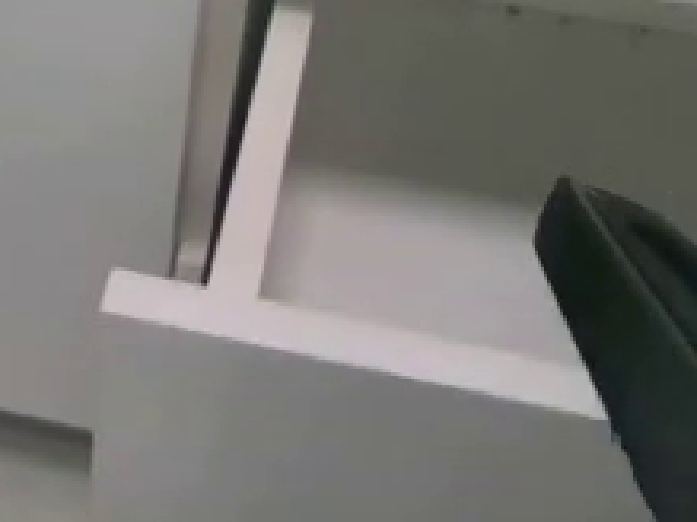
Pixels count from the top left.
- the spot at pixel column 679, row 405 camera range (centimetres): 11.2
- the spot at pixel column 275, row 459 camera range (centimetres): 34.0
- the spot at pixel column 552, row 396 camera range (centimetres): 31.0
- the spot at pixel column 151, row 151 camera range (centimetres): 48.8
- the spot at pixel column 23, row 202 camera range (centimetres): 52.1
- the spot at pixel column 7, row 33 camera range (centimetres): 44.1
- the spot at pixel column 62, row 415 distance from lens (centimetres): 66.7
- Euclidean distance the spot at pixel column 679, row 405 to the spot at pixel column 275, row 459 (centimetres): 24.0
